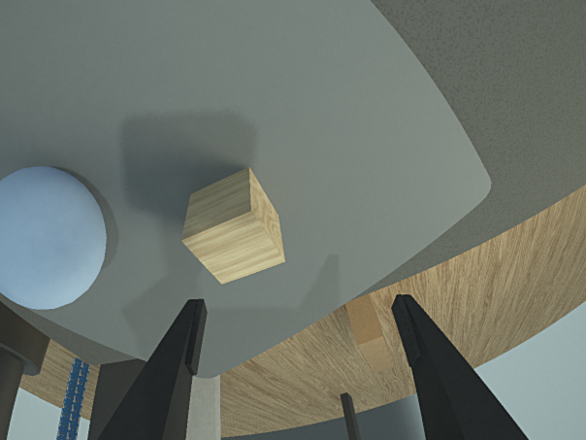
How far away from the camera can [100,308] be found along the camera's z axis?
0.665 ft

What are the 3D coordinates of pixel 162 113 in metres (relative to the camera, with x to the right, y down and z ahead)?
(-0.056, -0.045, 0.120)

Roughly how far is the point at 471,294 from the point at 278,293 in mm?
2246

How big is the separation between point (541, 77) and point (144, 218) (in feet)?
0.80

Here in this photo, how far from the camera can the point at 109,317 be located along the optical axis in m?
0.21

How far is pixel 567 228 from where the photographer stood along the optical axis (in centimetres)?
172.4

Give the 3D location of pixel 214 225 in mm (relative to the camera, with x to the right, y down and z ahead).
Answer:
(-31, 2, 122)

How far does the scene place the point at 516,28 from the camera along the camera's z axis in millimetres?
111

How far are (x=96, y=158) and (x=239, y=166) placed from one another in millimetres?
71

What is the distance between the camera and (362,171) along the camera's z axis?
0.15 meters

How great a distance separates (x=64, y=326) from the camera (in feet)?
0.71

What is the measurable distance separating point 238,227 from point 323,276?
0.319 ft

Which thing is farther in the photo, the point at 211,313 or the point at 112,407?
the point at 112,407

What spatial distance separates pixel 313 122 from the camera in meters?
0.13

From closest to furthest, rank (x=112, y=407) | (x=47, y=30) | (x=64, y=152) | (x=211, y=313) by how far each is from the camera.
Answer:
(x=47, y=30)
(x=64, y=152)
(x=211, y=313)
(x=112, y=407)

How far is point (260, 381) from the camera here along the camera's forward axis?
239.8 centimetres

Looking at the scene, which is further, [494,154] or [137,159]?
[494,154]

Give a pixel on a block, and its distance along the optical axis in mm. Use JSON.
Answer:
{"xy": [233, 227], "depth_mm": 123}

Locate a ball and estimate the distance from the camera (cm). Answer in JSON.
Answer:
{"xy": [41, 237], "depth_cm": 8.9}
